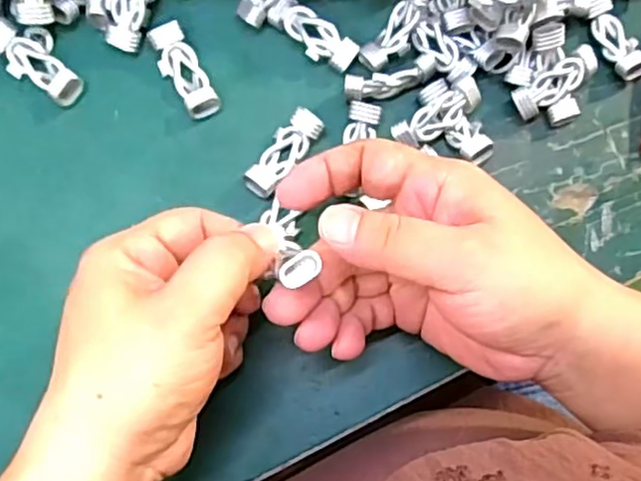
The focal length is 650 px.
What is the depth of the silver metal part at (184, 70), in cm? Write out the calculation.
Edge pixels: (159, 25), (206, 118)
Actual span ≈ 4.9 cm
Span in pixels = sqrt((206 - 159)^2 + (118 - 25)^2) = 104 px
Distance = focal length * actual span / span in pixels = 650 * 4.9 / 104 = 30.6 cm
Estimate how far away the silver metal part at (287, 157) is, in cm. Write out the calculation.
Edge pixels: (315, 114), (250, 190)
Actual span ≈ 4.6 cm
Span in pixels = sqrt((315 - 250)^2 + (190 - 114)^2) = 100 px
Distance = focal length * actual span / span in pixels = 650 * 4.6 / 100 = 29.9 cm
